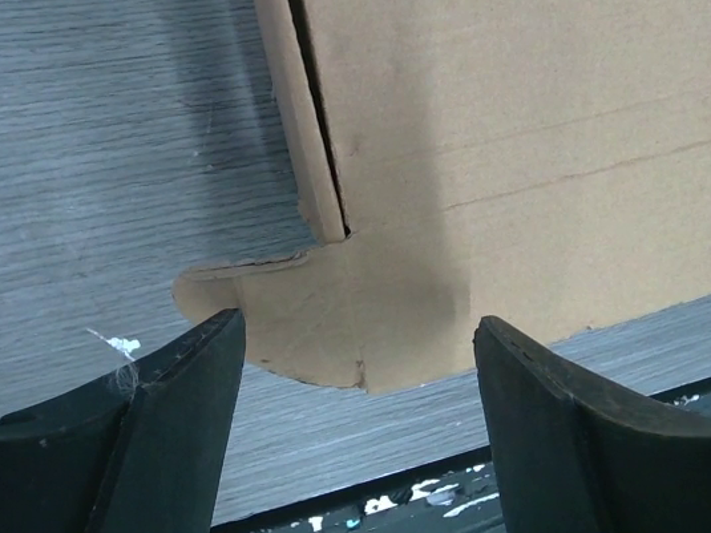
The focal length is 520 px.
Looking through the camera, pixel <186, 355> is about 11cm away.
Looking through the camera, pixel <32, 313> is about 19cm away.
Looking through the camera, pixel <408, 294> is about 16cm away.
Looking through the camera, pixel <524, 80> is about 14cm away.
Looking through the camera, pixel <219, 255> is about 20cm away.
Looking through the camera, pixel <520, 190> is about 16cm away.
